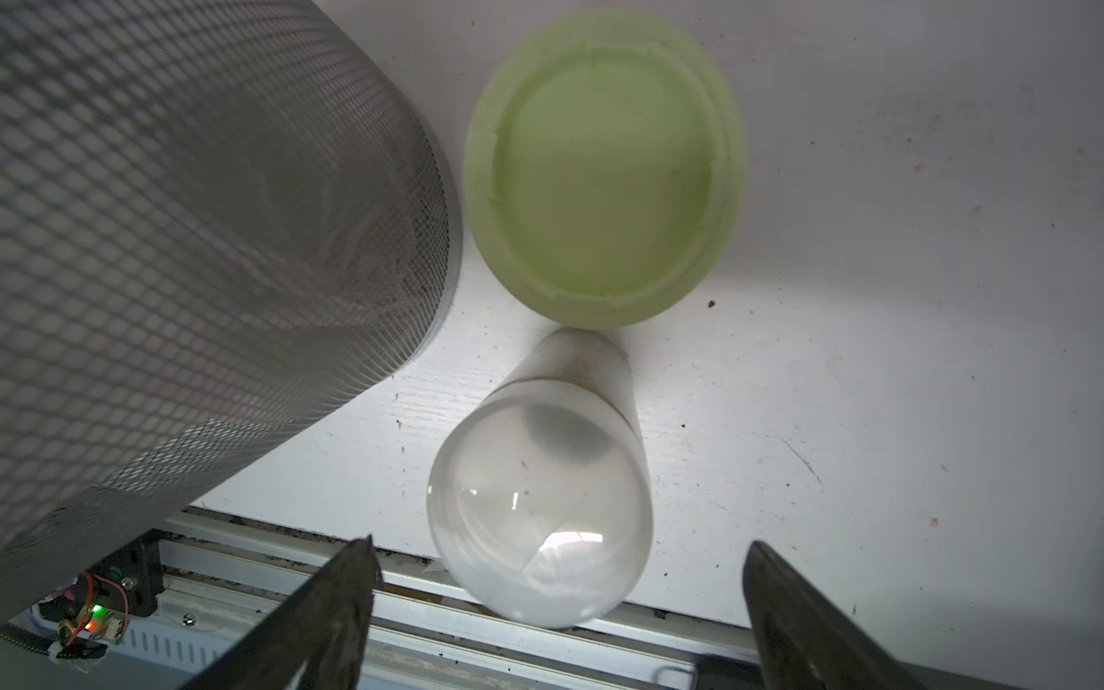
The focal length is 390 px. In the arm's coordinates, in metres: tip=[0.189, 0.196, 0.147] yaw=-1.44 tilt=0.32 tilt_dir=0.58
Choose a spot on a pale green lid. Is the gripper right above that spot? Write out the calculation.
Pale green lid: at (604, 167)
Spot straight below the gripper: (565, 527)
Error right in the image ≈ 0.007 m
Error up in the image ≈ 0.094 m
Image right, in the arm's axes = (cos(yaw), sin(yaw)) = (cos(-1.44), sin(-1.44)) = (0.130, -0.991)
Image up, in the arm's axes = (-sin(yaw), cos(yaw)) = (0.991, 0.130)
Move = error right × image right + error up × image up = 0.007 × (0.130, -0.991) + 0.094 × (0.991, 0.130) = (0.094, 0.005) m
New position = tip + move = (0.189, 0.196) + (0.094, 0.005) = (0.283, 0.201) m
Distance to move = √(0.094² + 0.005²) = 0.094 m
Lined up (within 0.02 m)? 0.094 ≥ 0.02, so no
